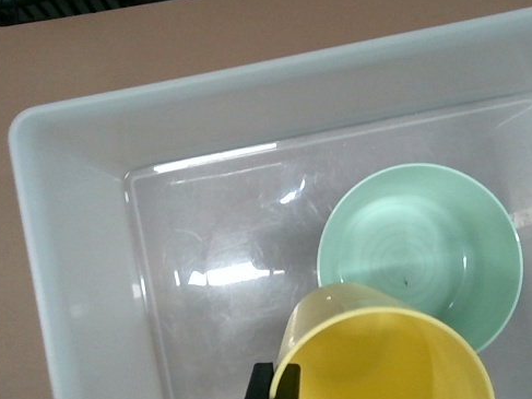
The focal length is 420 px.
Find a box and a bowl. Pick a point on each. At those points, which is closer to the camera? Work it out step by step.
Box: at (80, 306), depth ≈ 22.6 cm
Bowl: at (418, 251), depth ≈ 29.4 cm
Depths: 22.6 < 29.4
Answer: box
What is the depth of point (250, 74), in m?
0.20
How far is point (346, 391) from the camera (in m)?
0.21
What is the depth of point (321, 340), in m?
0.22
